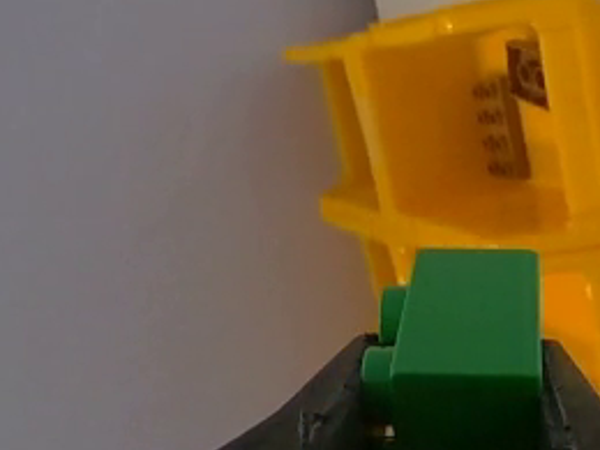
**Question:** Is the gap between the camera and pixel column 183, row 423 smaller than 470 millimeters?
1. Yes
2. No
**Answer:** 2. No

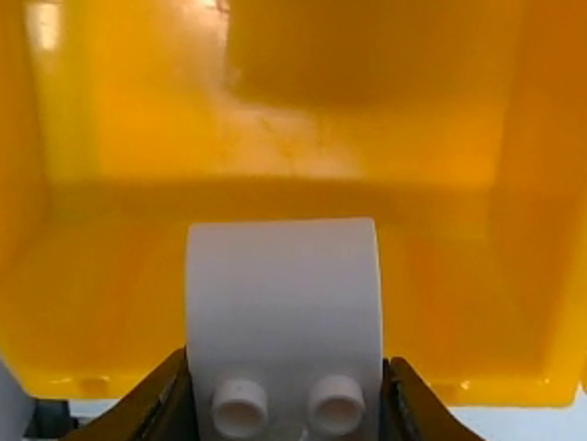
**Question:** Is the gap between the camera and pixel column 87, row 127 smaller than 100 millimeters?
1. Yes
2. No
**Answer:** 2. No

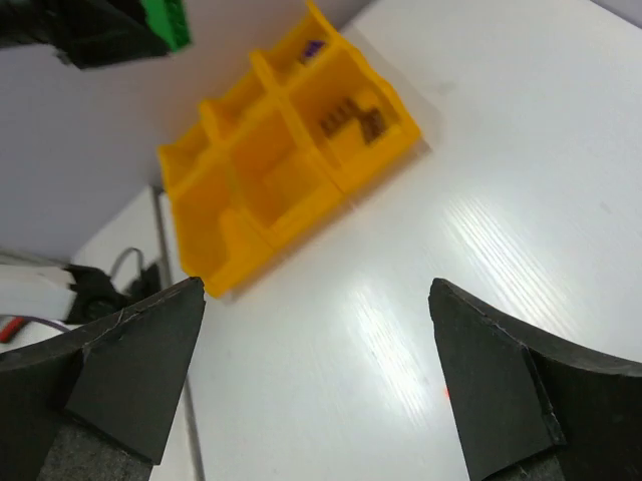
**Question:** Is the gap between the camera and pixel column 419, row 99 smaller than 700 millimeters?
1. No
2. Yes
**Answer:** 2. Yes

